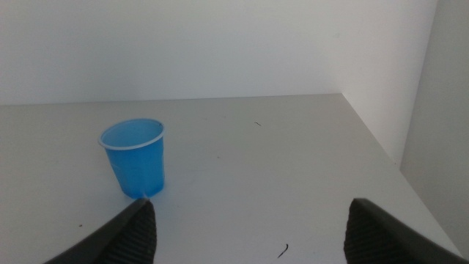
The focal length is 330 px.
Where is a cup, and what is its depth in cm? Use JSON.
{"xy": [135, 158], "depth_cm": 35.0}
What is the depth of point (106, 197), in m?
0.391
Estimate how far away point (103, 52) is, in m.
0.606
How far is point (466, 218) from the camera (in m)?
0.511
